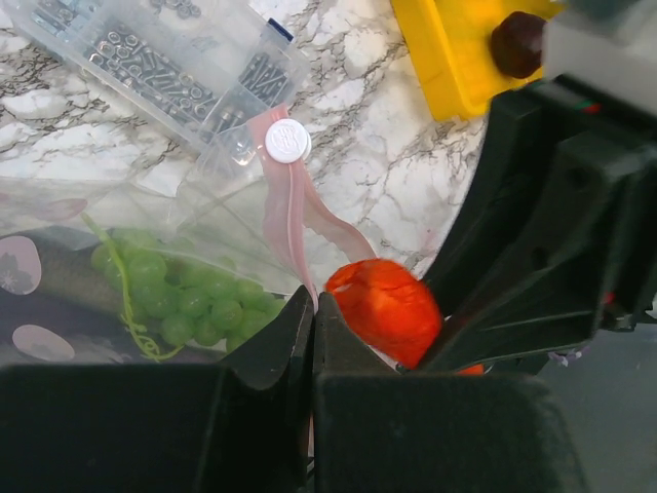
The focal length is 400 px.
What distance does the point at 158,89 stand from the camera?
34.3cm

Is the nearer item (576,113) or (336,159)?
(576,113)

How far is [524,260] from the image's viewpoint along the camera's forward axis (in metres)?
0.151

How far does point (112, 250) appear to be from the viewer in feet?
0.956

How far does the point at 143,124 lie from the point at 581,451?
71.7 cm

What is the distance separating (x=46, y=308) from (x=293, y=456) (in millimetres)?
288

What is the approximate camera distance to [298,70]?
384mm

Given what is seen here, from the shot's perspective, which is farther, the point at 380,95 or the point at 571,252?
the point at 380,95

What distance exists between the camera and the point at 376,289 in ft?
0.508

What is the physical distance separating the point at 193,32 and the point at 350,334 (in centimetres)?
37.0

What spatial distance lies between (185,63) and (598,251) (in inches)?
13.96

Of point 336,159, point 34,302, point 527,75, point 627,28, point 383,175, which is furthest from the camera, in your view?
point 527,75

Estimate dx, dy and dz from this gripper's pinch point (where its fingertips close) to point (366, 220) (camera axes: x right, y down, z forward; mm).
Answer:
(46, -53, 296)

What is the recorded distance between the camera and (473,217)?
17.4 centimetres

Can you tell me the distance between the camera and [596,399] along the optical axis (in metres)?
0.626

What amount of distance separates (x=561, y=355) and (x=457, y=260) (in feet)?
1.668

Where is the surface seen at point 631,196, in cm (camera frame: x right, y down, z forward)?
(9.1, -1.7, 12.1)

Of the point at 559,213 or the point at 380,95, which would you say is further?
the point at 380,95

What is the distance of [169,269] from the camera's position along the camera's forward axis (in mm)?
278

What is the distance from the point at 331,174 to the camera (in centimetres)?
42.8

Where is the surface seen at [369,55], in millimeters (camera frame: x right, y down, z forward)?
(44, -228, 468)

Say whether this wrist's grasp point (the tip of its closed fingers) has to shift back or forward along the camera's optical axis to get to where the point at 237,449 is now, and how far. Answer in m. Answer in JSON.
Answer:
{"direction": "back", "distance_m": 0.104}

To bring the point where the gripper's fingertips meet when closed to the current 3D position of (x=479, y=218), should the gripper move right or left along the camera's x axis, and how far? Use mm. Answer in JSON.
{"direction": "right", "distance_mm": 70}

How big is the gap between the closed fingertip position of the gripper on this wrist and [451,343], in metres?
0.067

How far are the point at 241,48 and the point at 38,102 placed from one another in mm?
178

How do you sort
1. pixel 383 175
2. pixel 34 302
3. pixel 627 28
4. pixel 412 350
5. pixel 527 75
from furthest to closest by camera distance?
pixel 527 75, pixel 383 175, pixel 34 302, pixel 412 350, pixel 627 28

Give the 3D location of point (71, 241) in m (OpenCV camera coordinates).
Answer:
(-0.193, -0.007, 0.296)
